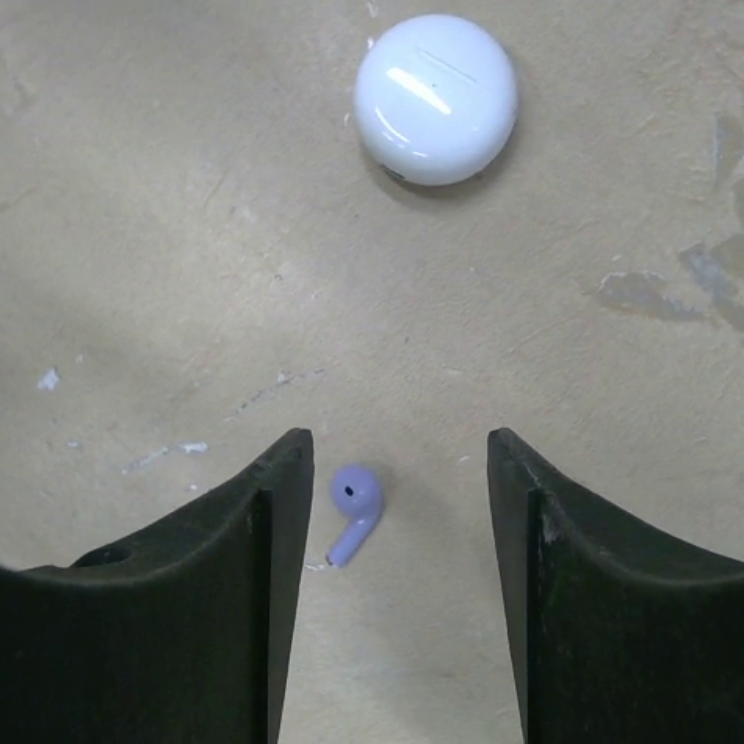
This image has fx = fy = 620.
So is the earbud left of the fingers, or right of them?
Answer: Left
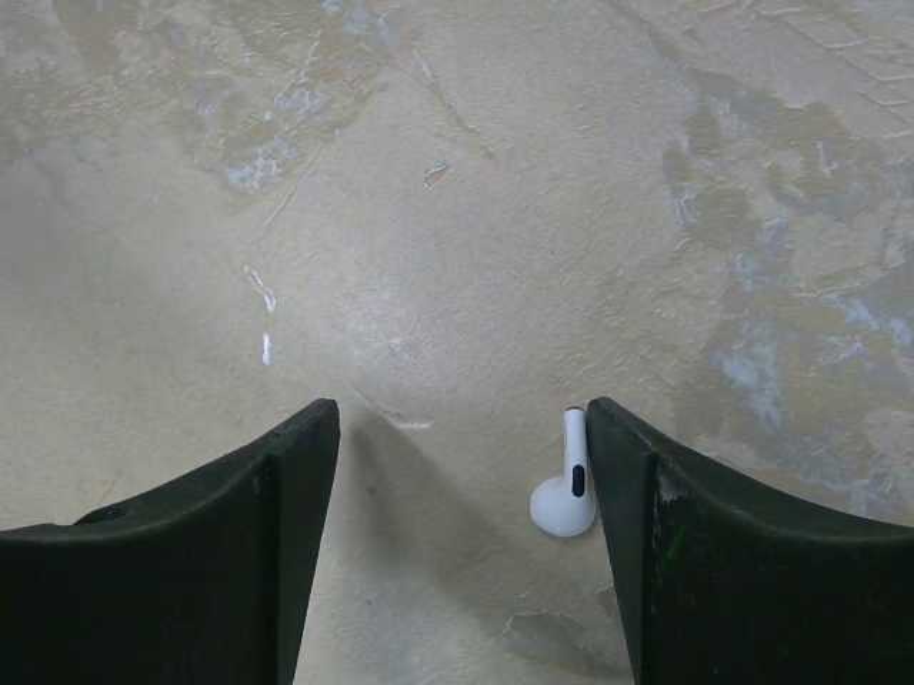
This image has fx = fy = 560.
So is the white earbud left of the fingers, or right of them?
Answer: Right
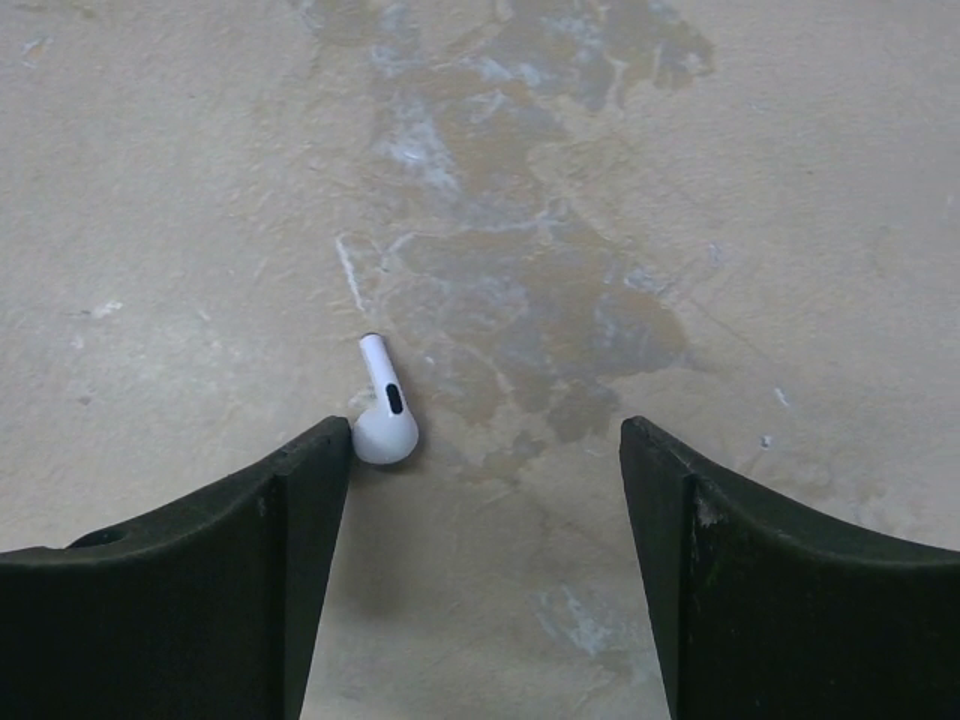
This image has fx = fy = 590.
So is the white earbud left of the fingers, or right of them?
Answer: Left
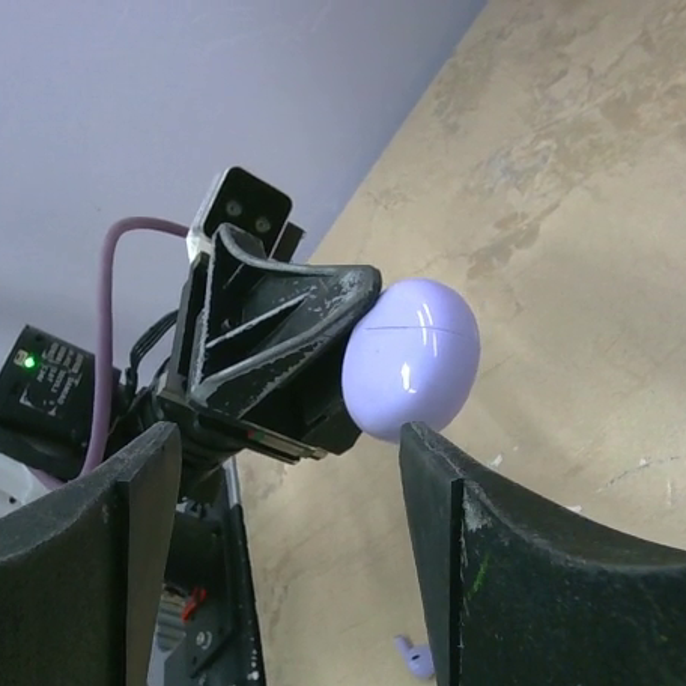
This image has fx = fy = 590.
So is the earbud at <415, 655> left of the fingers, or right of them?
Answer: Right
